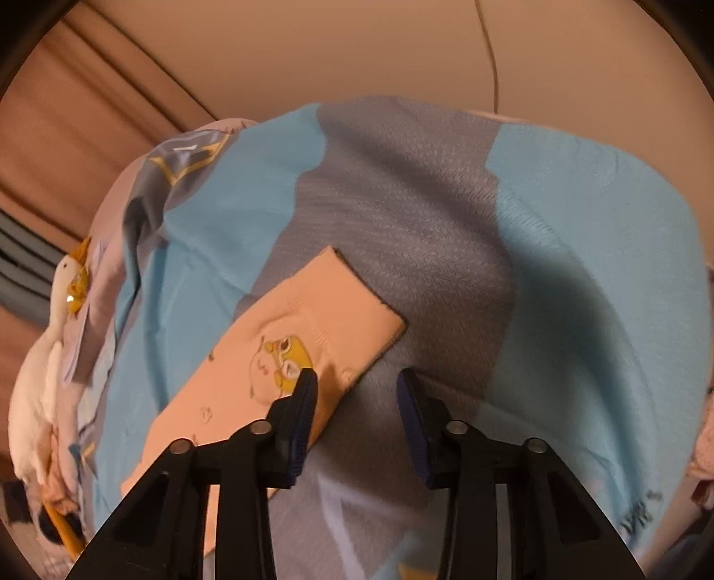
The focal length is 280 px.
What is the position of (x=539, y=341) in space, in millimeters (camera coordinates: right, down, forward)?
(74, 14, 94)

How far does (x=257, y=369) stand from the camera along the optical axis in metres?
0.15

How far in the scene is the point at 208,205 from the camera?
264mm

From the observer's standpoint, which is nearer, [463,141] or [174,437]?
[463,141]

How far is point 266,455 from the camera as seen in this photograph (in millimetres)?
65

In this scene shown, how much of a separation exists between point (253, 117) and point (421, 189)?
119.6 cm

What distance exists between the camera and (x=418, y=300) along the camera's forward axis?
0.405 ft

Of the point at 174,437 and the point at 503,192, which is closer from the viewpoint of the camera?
the point at 503,192

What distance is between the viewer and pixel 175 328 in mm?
217

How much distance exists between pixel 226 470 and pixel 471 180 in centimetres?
14.6

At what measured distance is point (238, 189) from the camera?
0.24m

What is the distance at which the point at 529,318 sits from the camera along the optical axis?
3.85 inches

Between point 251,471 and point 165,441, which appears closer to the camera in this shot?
point 251,471

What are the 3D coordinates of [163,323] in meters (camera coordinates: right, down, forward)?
(-0.198, 0.017, 0.232)

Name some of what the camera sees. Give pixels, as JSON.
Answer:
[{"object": "white duck plush", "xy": [49, 357]}]

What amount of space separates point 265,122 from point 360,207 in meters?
0.27

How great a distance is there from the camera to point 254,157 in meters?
0.26

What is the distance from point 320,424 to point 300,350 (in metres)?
0.04
